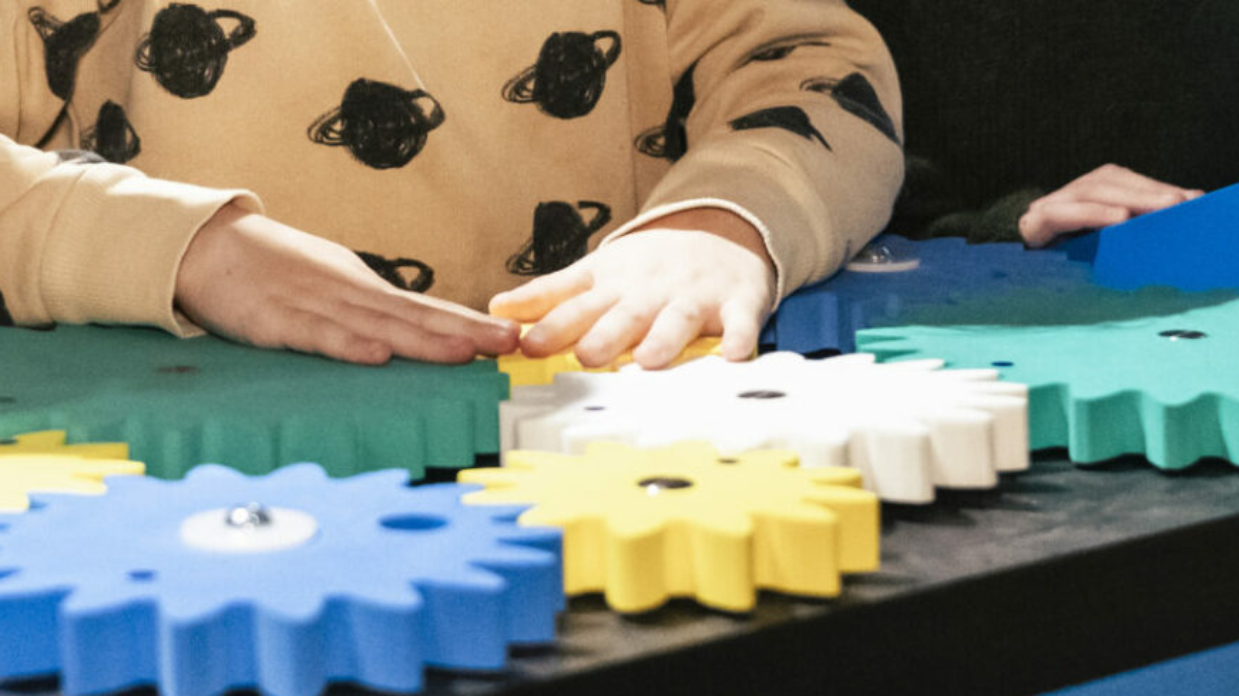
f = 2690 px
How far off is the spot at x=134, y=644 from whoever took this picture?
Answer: 73 cm
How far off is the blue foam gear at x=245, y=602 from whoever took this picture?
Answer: 73 cm
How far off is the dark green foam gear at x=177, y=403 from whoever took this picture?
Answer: 98 cm
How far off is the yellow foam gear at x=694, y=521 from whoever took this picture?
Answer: 79 cm
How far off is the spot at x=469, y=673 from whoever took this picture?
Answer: 74 cm
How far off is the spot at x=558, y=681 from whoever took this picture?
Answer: 74 cm
